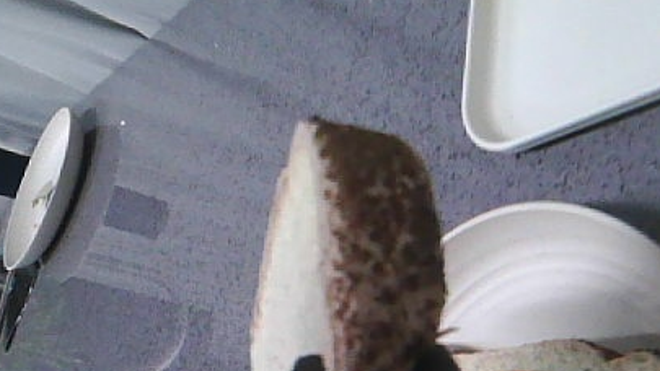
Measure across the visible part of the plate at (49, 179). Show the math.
Real span ~ 19.7 cm
Edge pixels: (15, 270), (73, 118)
Apparent span = sqrt((73 - 15)**2 + (270 - 118)**2) = 163 px
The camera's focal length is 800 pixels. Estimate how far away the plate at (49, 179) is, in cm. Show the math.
Depth = focal length * real span / apparent span = 800 * 19.7 / 163 = 96.7 cm
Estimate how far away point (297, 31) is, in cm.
56.5
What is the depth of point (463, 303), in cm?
32.2
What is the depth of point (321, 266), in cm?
9.9
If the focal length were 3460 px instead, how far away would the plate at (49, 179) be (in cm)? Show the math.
Depth = focal length * real span / apparent span = 3460 * 19.7 / 163 = 418.2 cm
